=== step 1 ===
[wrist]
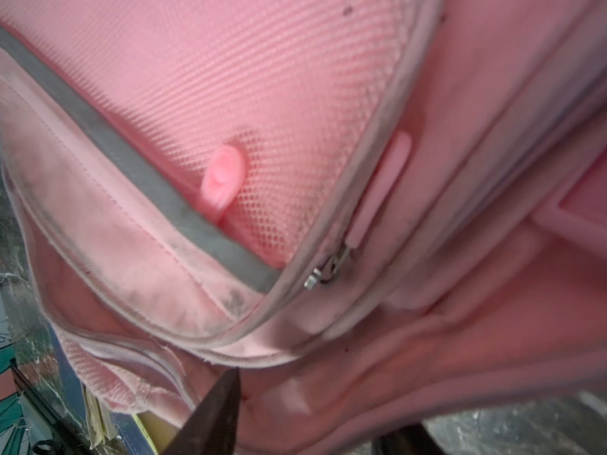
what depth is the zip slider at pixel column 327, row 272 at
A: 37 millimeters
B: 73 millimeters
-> B
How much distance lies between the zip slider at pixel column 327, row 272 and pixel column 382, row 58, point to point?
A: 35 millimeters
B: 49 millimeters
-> B
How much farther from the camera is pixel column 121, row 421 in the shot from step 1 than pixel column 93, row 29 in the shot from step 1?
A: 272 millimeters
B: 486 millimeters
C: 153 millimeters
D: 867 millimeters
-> C
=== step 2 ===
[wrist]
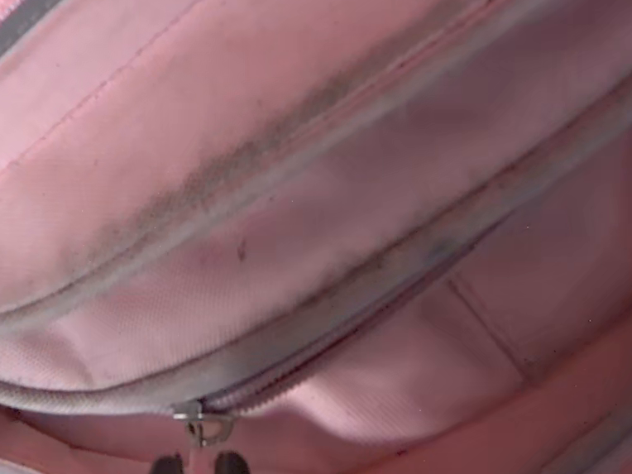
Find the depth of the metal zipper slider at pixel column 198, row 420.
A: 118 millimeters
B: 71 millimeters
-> A
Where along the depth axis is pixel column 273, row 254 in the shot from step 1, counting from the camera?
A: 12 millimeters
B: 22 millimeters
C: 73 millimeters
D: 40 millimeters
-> C
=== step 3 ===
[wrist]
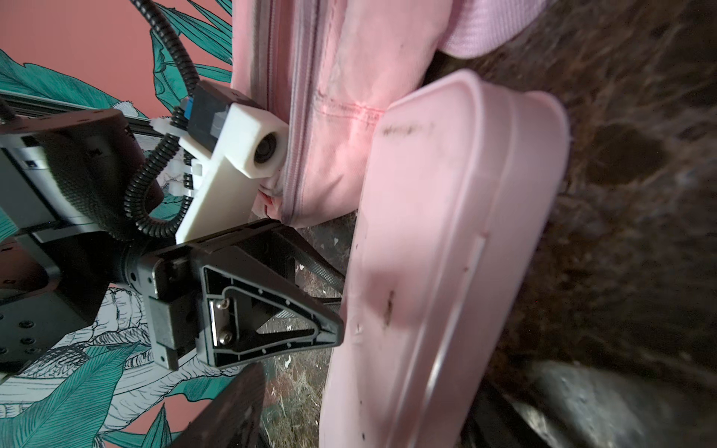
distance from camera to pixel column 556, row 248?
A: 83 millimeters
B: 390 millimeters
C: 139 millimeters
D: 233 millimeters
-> A
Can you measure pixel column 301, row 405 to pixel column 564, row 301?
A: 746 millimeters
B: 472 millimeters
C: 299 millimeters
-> C
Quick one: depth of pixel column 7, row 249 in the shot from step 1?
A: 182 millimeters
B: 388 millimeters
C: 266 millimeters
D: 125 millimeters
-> B
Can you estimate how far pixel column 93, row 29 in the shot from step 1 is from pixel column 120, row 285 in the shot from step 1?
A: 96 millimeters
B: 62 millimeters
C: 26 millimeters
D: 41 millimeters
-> A
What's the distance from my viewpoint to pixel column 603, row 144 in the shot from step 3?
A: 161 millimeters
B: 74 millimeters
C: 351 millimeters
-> B
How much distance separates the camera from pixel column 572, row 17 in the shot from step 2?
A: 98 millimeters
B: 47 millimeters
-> A
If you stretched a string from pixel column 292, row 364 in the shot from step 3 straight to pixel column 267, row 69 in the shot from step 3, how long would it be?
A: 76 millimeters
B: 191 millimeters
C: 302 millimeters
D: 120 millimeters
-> C
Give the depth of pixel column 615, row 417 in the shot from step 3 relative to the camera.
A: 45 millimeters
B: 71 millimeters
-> B
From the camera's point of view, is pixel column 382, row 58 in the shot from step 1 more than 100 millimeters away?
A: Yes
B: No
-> B
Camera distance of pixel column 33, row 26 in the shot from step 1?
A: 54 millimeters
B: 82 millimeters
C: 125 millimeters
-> C
